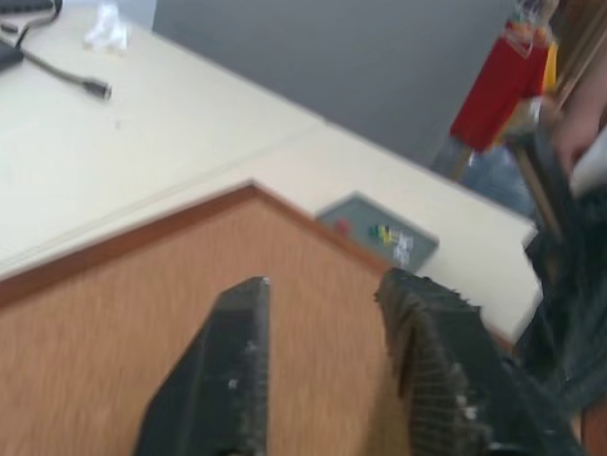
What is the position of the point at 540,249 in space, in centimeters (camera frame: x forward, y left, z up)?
(17.1, -7.9, -0.7)

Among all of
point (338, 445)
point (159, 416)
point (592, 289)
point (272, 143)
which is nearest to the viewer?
point (159, 416)

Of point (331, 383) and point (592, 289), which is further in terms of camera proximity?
point (331, 383)

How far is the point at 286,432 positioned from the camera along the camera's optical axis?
0.219 meters

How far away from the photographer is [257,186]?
39.5 centimetres

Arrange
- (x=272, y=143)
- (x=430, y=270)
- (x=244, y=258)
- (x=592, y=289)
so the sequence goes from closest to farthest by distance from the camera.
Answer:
(x=592, y=289), (x=244, y=258), (x=430, y=270), (x=272, y=143)

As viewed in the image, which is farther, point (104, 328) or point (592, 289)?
point (104, 328)

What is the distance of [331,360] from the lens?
268 mm

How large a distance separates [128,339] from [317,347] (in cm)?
10.0

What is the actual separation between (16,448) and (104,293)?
9.2 centimetres

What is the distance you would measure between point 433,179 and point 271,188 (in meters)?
0.260

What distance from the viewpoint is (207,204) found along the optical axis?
34.9 centimetres

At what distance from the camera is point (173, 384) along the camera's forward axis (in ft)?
0.218

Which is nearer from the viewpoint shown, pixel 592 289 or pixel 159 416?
pixel 159 416

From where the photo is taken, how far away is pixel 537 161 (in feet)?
0.508

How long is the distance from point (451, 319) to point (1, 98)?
0.422 m

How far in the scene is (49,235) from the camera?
26.9 centimetres

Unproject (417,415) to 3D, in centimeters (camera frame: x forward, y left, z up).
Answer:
(7.4, -1.7, -2.8)

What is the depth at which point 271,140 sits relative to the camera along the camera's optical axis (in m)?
0.521

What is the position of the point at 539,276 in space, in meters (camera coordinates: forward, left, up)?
(0.171, -0.079, -0.017)

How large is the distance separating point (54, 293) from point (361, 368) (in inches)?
6.34

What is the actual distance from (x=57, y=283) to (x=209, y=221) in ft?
0.399

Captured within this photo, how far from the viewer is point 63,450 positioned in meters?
0.176
